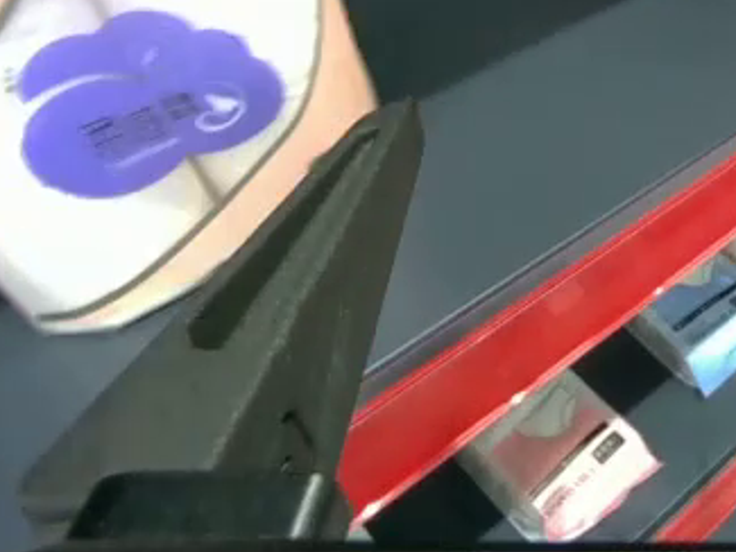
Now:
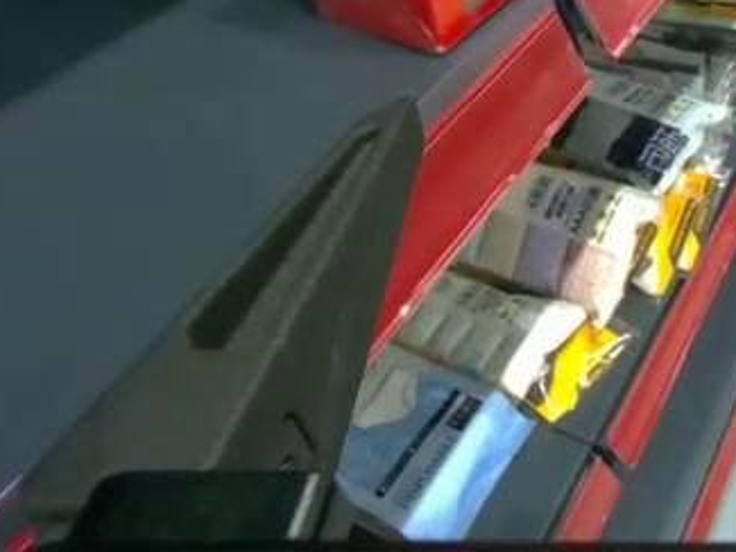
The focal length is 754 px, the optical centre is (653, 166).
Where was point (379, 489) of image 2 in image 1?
[675, 325]
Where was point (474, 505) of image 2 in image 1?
[734, 364]
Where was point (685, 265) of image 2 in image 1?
out of view
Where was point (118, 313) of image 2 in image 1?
[690, 120]
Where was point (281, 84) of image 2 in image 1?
out of view
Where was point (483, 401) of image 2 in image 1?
out of view
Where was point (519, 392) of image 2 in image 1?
out of view
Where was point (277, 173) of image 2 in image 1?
out of view
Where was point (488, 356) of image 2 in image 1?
out of view
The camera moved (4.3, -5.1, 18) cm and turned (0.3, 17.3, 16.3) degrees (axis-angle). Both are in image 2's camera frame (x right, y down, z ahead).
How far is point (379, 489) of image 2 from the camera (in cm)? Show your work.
Match in image 1: (675, 325)
Lens distortion: small
Corrected for the turn = (675, 325) rotated by (-0.3, -17.3, -16.3) degrees = (492, 354)
Shift in y = 354 - 489 = -135 px
Pixels from centre = 354 - 166 = 188 px
Depth = (focal length * move down - pixels from centre * move ahead) / shift = (754 * (-5.1) - 188 * 18) / (-135) = (-3845.4 - 3384) / (-135) = -7229.4 / (-135) = 53.6 cm
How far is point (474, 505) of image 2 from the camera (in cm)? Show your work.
Match in image 1: (734, 364)
Lens distortion: small
Corrected for the turn = (734, 364) rotated by (-0.3, -17.3, -16.3) degrees = (561, 370)
Shift in y = 370 - 505 = -135 px
Pixels from centre = 370 - 166 = 204 px
Depth = (focal length * move down - pixels from centre * move ahead) / shift = (754 * (-5.1) - 204 * 18) / (-135) = (-3845.4 - 3672) / (-135) = -7517.4 / (-135) = 55.7 cm
